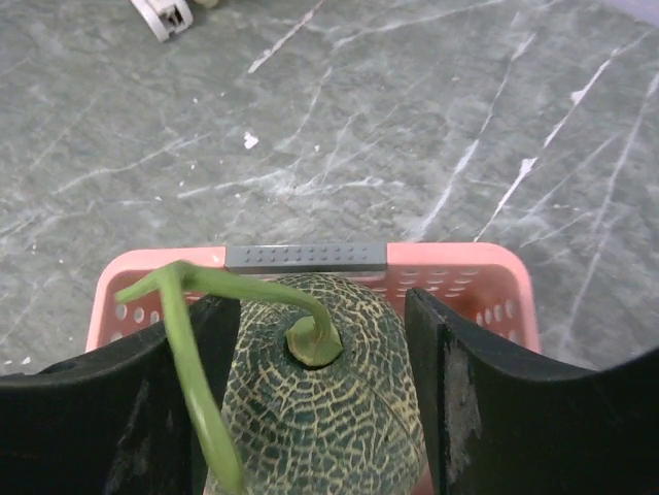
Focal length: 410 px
Work out how far the point at (592, 108) is from the camera's viewpoint. In meters, please. Digits only.
0.300
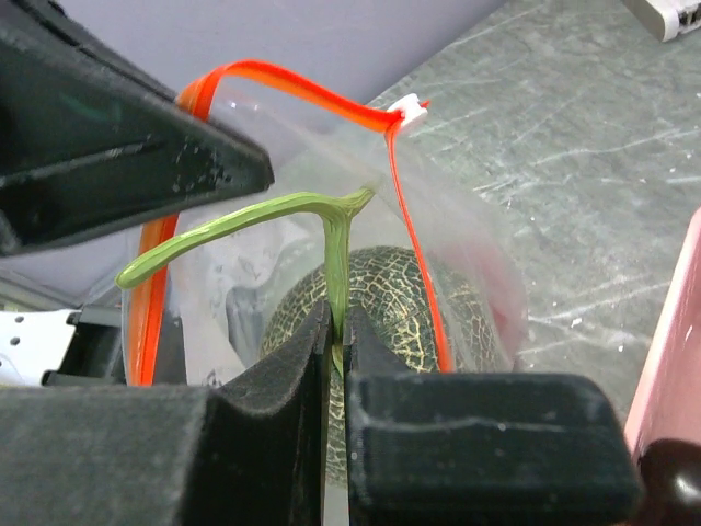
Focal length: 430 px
Work out how far the point at (165, 210) is from the camera's viewpoint. In meters, please. Digits only.
0.144
